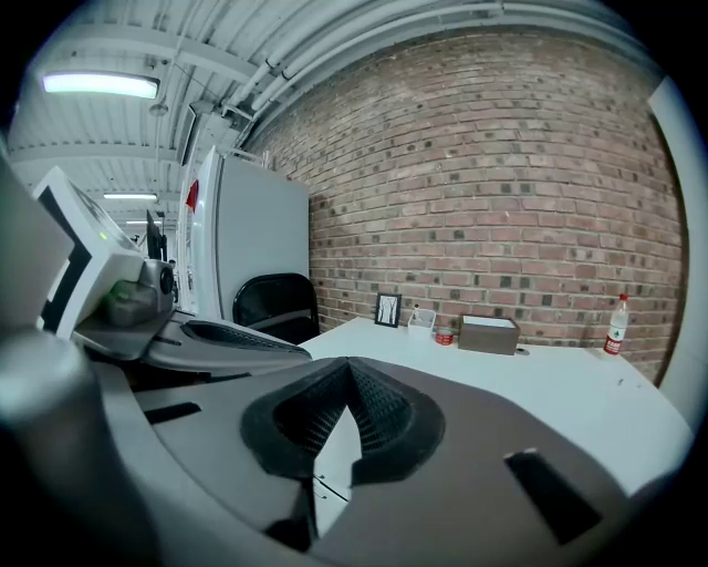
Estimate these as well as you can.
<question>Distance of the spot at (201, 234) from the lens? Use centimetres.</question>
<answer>approximately 49.2 cm</answer>
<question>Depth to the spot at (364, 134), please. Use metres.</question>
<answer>approximately 0.733 m</answer>
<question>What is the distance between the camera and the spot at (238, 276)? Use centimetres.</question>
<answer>approximately 60.7 cm</answer>
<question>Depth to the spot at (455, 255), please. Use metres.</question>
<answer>approximately 0.587 m</answer>
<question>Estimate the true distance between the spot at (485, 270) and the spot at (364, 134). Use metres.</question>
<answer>approximately 0.883 m</answer>
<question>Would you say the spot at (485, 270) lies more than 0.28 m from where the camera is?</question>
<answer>yes</answer>
